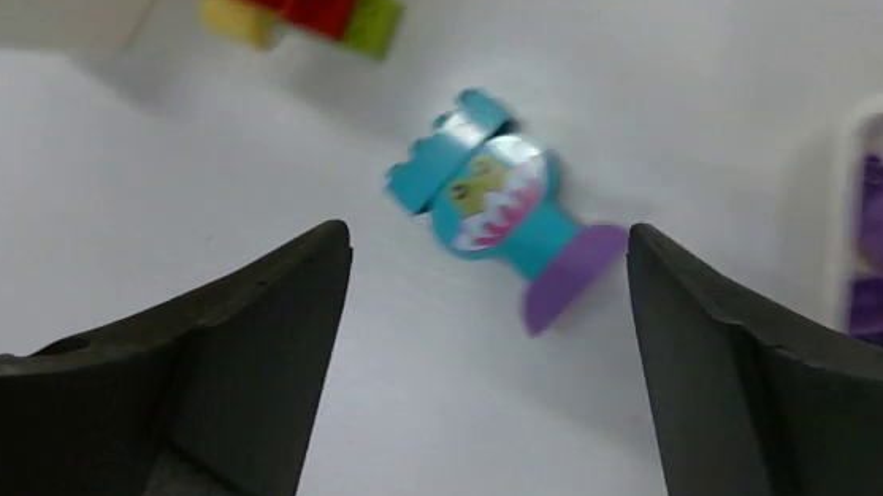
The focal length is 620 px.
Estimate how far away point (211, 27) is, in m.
0.321
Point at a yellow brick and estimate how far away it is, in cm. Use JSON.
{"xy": [233, 18], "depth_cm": 31.0}
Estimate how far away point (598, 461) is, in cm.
29.8
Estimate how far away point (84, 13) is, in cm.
29.6
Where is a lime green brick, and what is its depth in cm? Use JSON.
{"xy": [371, 27], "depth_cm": 29.9}
